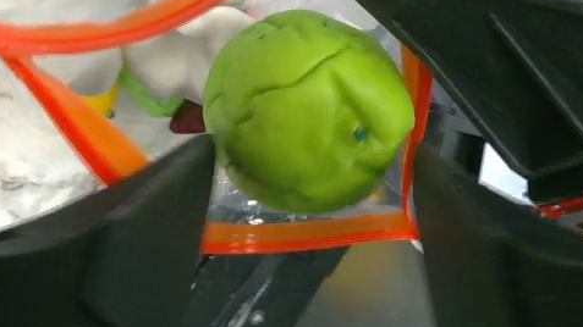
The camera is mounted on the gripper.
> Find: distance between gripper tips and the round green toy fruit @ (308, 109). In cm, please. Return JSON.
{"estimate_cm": 2.4}
